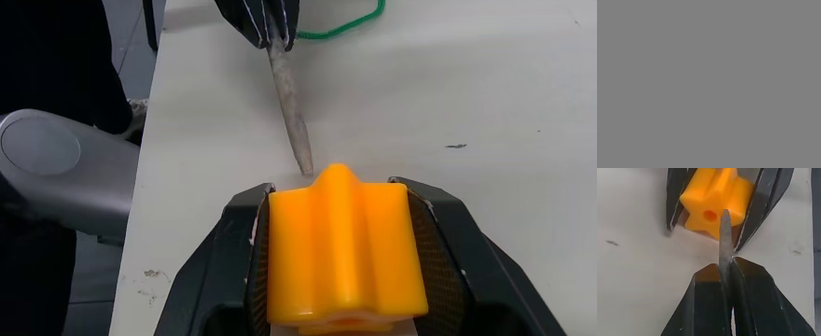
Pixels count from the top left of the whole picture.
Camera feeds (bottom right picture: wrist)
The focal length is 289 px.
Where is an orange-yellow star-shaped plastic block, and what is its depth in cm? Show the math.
Location: (715, 205)
Endpoints: (697, 231), (736, 168)
Apparent span = √((736 - 697)² + (231 - 168)²) = 74 px
True span ≈ 3.8 cm
Depth = focal length × true span / apparent span = 289 × 3.8 / 74 = 14.8 cm
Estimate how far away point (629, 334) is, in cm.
11.7
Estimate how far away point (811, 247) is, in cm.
16.1
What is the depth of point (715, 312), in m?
0.068
